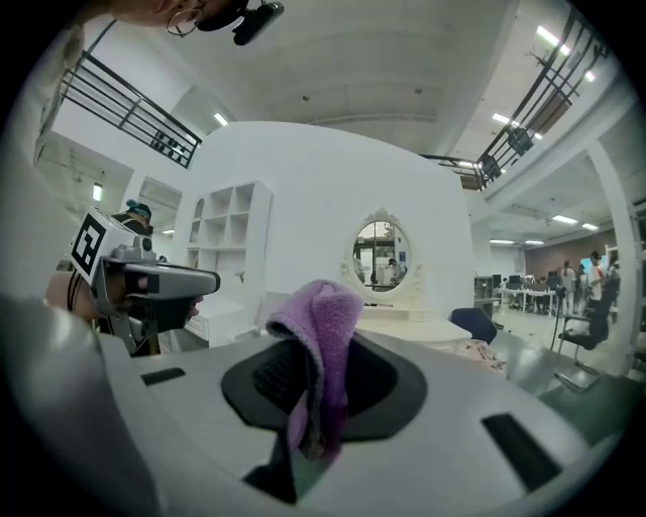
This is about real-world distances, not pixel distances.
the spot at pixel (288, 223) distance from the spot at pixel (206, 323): 106 centimetres
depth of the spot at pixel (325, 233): 131 centimetres
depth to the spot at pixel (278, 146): 164 centimetres
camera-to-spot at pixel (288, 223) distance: 141 centimetres
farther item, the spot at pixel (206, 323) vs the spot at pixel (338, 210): The spot at pixel (338, 210)
